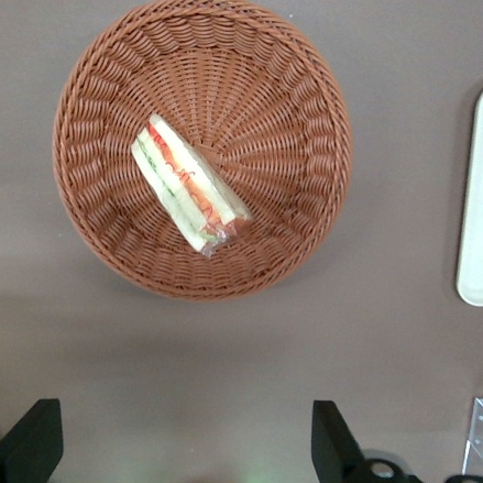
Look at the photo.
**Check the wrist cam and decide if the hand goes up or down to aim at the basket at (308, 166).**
Up in the wrist-cam view.

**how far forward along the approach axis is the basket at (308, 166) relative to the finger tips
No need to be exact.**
It's 32 centimeters.

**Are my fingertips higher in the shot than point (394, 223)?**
No.

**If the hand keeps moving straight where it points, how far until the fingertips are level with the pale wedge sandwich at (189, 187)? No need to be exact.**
I'd say 24 centimeters.

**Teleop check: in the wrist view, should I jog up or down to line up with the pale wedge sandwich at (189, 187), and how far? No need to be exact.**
9 centimeters up relative to the gripper axis.

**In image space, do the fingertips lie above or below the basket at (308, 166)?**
In the photo, the fingertips are below the basket at (308, 166).

